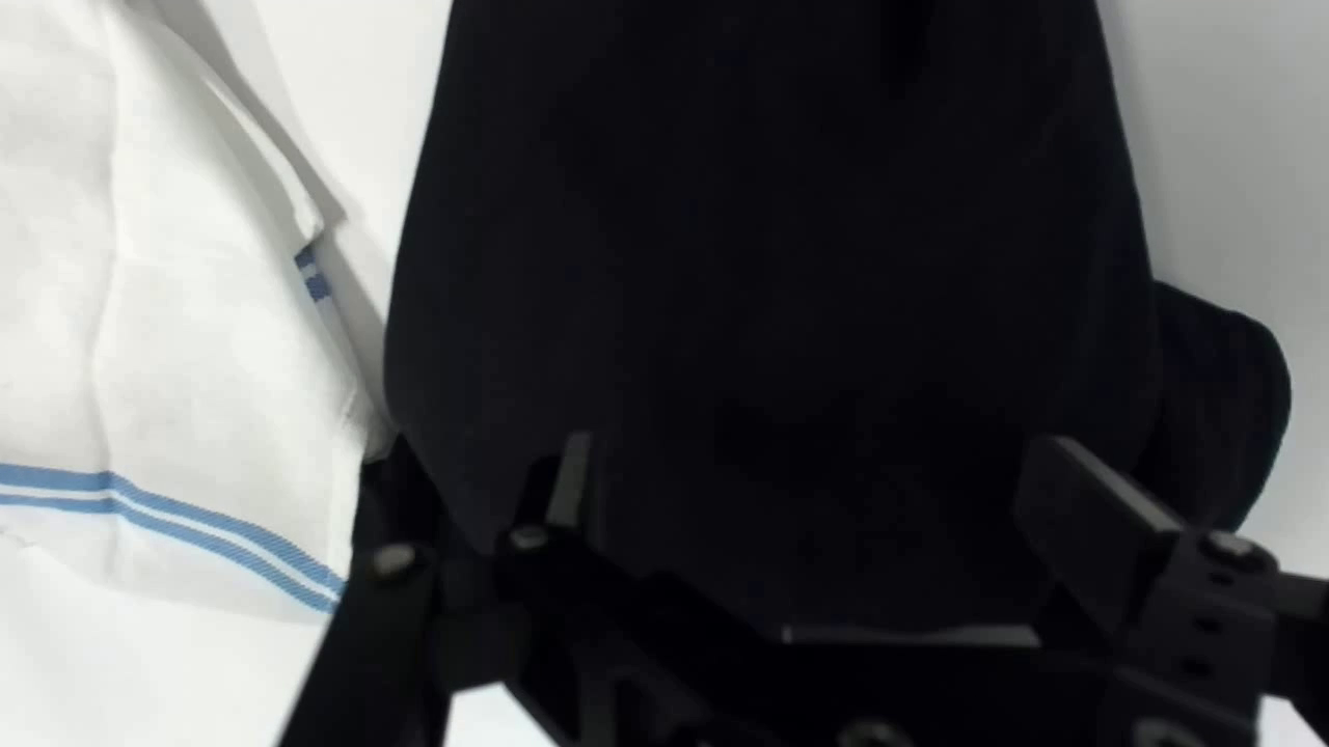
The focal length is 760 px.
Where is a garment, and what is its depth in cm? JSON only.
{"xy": [773, 263], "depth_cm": 19.4}
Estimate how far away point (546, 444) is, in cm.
21.2
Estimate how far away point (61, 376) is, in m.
0.322
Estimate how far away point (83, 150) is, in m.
0.296
